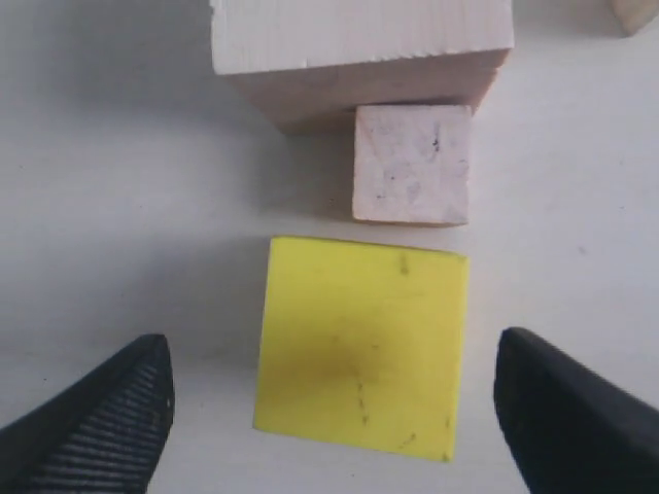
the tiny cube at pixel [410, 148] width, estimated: 3.7 cm.
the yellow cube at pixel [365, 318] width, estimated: 6.0 cm.
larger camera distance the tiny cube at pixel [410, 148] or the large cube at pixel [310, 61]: The tiny cube.
